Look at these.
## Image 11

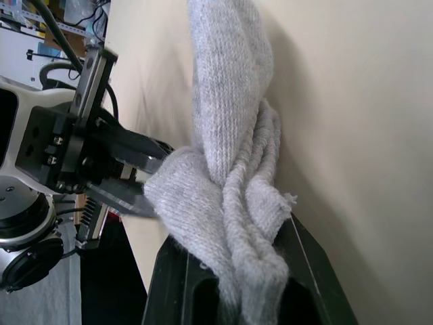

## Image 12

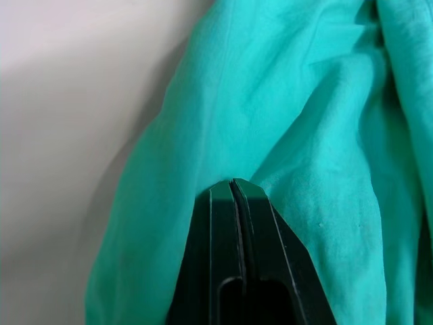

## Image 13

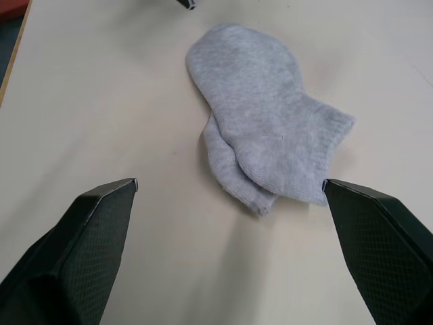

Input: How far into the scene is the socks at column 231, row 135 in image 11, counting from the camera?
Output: About 7.3 centimetres
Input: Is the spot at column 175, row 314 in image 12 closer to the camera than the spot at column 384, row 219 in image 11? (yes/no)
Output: Yes
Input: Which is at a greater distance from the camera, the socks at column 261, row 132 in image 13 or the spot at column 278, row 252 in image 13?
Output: The socks at column 261, row 132 in image 13
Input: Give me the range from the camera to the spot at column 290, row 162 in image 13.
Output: About 15.7 centimetres
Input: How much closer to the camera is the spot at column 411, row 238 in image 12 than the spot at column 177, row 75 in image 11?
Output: 13.5 centimetres
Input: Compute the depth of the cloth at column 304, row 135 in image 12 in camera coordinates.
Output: About 10.2 centimetres
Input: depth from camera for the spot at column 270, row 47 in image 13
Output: About 21.2 centimetres
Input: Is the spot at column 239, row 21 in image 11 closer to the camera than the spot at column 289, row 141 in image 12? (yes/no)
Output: Yes
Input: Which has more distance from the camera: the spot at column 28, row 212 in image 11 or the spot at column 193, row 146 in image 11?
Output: The spot at column 28, row 212 in image 11
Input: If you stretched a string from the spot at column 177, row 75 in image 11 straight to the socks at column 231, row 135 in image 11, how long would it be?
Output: About 17.8 centimetres
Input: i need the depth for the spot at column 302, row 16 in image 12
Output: About 11.5 centimetres
